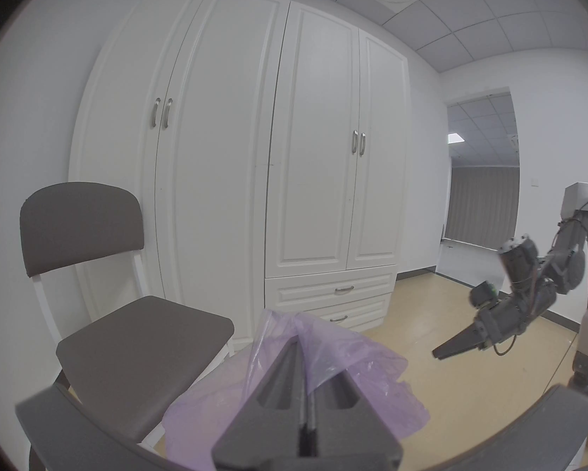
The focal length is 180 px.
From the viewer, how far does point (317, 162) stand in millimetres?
714

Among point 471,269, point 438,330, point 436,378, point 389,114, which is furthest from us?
point 471,269

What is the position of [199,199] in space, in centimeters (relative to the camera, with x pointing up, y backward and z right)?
(12.8, -59.2, -32.9)

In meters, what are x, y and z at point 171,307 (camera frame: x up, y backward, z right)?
(-0.210, -0.466, -0.371)

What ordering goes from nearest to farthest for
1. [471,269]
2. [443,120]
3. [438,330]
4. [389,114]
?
[389,114]
[438,330]
[443,120]
[471,269]

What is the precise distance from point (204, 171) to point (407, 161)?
1.009m

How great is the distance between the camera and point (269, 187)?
2.194ft

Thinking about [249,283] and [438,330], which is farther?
[438,330]

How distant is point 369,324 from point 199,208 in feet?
3.650

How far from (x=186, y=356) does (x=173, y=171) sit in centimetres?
55.8

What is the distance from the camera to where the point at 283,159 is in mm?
665

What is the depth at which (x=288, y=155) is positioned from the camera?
669 millimetres

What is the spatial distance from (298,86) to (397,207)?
30.26 inches

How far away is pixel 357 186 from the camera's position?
2.626 feet

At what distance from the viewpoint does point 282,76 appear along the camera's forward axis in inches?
23.43

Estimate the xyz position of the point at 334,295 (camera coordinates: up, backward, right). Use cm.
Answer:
(-29.9, -86.1, 20.0)

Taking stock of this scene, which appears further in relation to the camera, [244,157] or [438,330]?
[438,330]

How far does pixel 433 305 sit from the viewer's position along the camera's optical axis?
1.271m

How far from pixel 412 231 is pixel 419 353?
4.666 feet

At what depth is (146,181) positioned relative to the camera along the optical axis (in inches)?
20.32

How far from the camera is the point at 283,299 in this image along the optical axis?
0.769 meters

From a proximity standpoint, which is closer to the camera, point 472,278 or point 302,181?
point 302,181

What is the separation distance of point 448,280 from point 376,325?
5.353 ft
